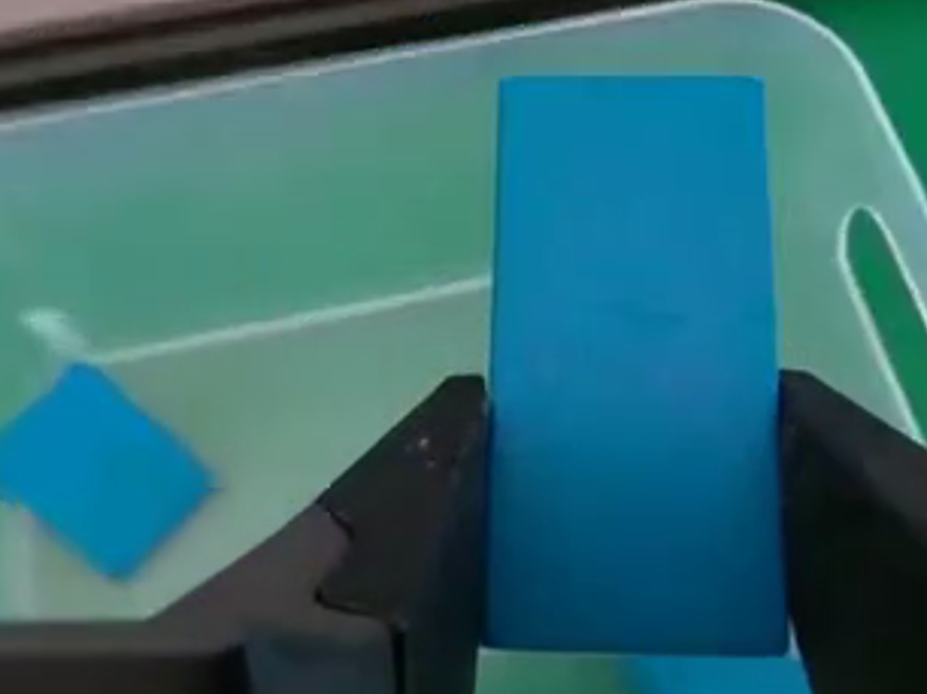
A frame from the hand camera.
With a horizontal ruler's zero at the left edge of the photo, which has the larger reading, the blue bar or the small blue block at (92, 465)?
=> The blue bar.
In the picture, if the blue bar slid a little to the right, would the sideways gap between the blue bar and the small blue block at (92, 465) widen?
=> Yes.
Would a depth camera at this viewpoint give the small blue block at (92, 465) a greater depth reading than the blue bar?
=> Yes.
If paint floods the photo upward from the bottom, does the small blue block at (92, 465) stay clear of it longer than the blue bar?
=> No.
